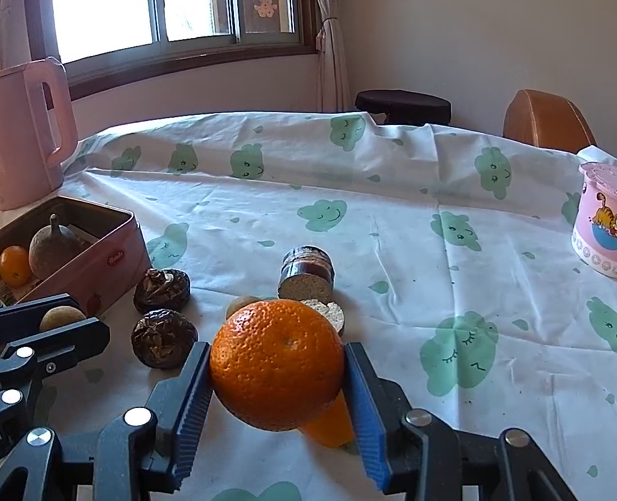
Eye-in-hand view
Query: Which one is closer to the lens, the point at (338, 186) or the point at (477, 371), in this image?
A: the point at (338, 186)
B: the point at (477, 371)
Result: B
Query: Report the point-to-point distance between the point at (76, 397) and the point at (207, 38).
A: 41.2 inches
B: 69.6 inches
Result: B
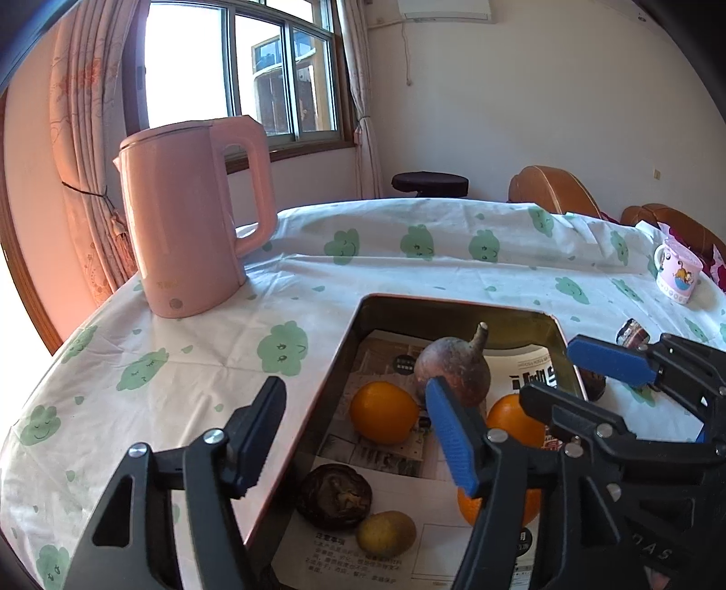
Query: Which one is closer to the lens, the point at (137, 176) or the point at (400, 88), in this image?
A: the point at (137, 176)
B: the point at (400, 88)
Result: A
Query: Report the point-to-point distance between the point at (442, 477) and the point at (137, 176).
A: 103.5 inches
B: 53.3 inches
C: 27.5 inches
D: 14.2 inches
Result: D
